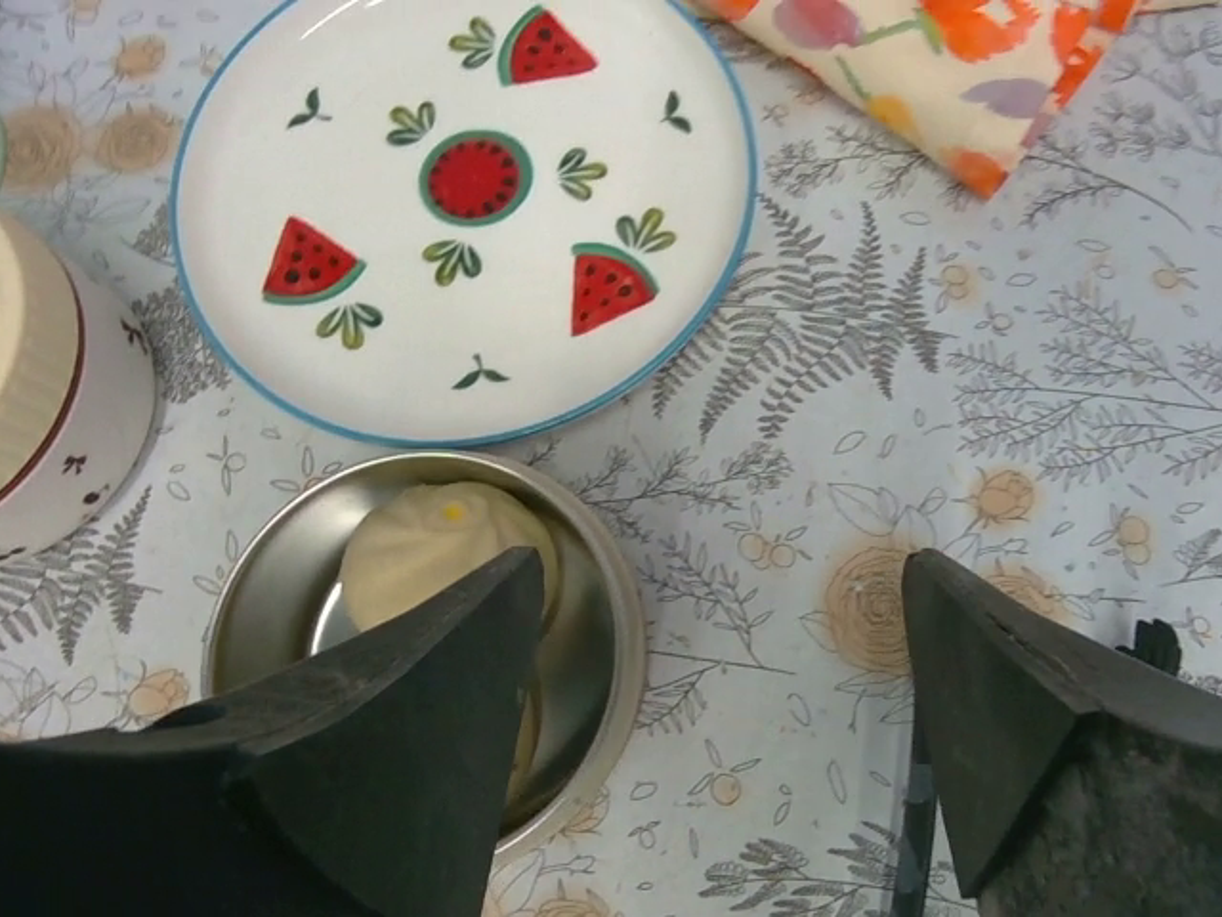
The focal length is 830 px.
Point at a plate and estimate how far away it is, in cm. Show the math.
Pixel: (463, 287)
Opposite edges: (172, 223), (753, 223)
Span in pixels = 753 - 172 = 581 px
Physical span ≈ 20.1 cm
Depth = focal length * physical span / span in pixels = 830 * 20.1 / 581 = 28.7 cm
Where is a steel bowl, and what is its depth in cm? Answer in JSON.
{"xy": [262, 612], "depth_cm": 22.7}
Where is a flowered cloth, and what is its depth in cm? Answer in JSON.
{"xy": [940, 58], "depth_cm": 28.0}
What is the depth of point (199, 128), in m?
0.293
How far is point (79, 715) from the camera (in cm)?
26.2
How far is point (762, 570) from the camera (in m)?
0.275
